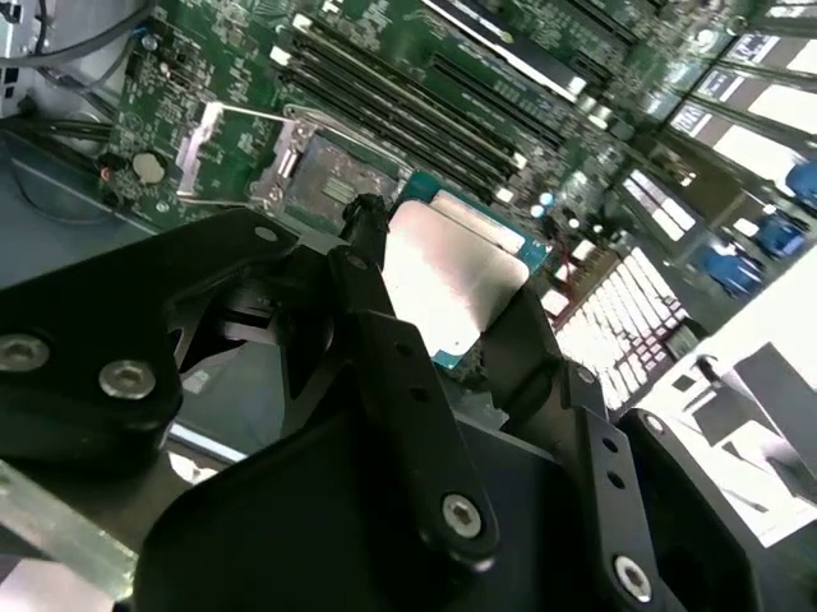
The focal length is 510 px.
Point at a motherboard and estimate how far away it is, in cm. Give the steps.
Location: (278, 107)
Opposite edges: (118, 117), (667, 117)
Size in pixels = 667 - 118 = 549 px
Physical size: about 33.3 cm
Distance = focal length * physical size / size in pixels = 510 * 33.3 / 549 = 30.9 cm
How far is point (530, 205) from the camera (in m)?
0.321
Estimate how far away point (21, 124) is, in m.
0.325
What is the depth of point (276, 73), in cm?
29.2
